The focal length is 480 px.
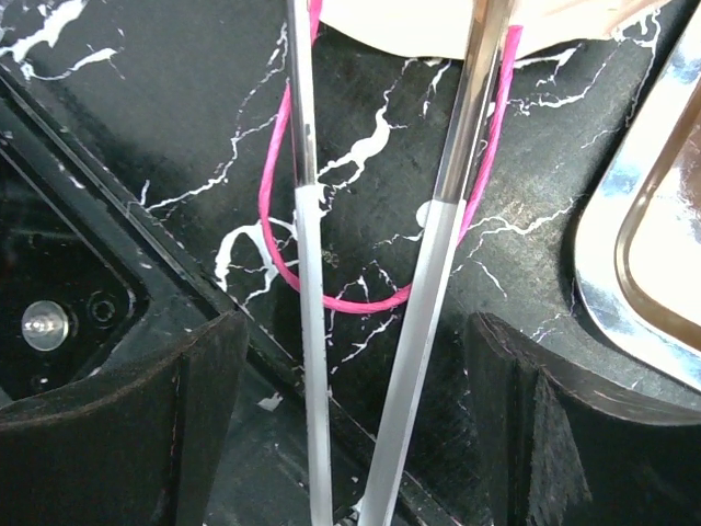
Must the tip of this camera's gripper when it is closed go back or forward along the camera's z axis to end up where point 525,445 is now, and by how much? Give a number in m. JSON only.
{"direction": "back", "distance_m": 0.056}

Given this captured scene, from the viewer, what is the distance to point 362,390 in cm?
17.5

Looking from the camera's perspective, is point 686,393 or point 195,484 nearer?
point 195,484

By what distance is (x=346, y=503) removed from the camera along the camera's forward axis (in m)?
0.178

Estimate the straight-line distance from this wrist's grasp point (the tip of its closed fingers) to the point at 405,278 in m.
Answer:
0.032

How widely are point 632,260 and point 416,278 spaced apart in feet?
0.242

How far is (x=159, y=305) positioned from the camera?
193 mm

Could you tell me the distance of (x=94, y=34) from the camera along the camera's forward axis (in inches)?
7.80

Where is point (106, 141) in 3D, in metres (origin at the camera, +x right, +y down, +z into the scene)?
(-0.097, -0.049, 0.196)

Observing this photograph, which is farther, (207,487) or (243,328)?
(243,328)

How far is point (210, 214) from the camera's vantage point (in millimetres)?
187

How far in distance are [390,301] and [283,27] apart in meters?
0.111

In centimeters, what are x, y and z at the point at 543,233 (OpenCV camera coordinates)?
(6.8, -1.0, 16.2)

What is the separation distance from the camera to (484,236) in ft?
0.546

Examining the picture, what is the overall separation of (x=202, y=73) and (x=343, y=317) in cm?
10.9

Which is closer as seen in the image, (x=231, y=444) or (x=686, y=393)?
(x=686, y=393)

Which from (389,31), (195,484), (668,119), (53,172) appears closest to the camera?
(195,484)

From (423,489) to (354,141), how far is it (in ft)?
0.426

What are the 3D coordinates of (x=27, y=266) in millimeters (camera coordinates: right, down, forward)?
(-130, 2, 199)

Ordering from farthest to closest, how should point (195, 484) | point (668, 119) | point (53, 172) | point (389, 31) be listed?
point (53, 172) → point (389, 31) → point (668, 119) → point (195, 484)

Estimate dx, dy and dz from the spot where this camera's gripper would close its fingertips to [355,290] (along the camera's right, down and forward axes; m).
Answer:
(0.001, -0.008, 0.026)

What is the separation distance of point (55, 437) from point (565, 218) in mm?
155

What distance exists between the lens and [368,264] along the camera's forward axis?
175mm

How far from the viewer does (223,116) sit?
0.186m

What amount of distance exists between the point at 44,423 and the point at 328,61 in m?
0.153

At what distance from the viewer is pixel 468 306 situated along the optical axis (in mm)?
167

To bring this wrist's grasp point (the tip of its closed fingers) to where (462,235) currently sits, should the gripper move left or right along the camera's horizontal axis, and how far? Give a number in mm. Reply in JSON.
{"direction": "right", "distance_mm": 39}
